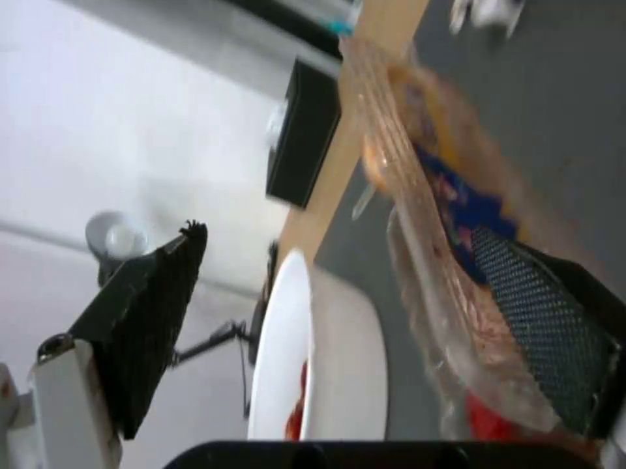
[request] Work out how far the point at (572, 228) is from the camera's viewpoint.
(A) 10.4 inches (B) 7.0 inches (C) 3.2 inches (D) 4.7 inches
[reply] (B) 7.0 inches
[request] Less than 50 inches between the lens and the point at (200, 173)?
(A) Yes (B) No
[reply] (A) Yes
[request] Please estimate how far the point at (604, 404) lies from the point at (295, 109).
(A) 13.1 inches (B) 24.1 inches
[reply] (B) 24.1 inches
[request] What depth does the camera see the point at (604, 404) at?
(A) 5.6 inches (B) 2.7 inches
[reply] (B) 2.7 inches
